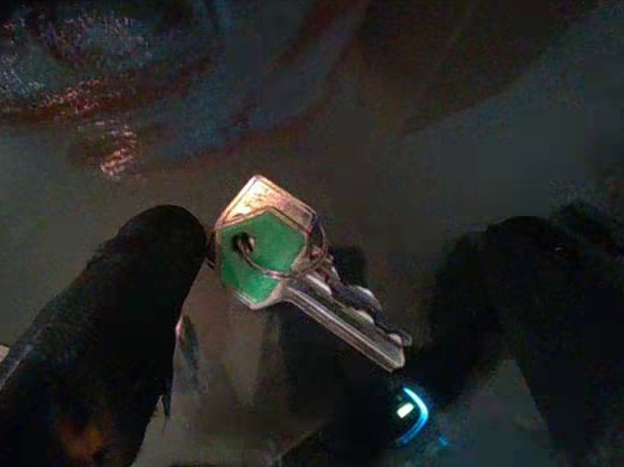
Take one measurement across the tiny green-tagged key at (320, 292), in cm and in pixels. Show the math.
Physical size ~ 5.6 cm
Endpoints: (224, 210), (403, 362)
Size in the image = sqrt((403 - 224)**2 + (362 - 210)**2) = 235 px
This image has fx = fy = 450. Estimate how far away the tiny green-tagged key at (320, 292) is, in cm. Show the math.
Depth = focal length * physical size / size in the image = 450 * 5.6 / 235 = 10.7 cm
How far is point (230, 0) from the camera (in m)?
0.135
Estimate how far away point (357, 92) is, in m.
0.128
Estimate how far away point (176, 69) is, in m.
0.134
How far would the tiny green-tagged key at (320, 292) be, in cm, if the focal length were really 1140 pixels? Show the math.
Depth = focal length * physical size / size in the image = 1140 * 5.6 / 235 = 27.2 cm
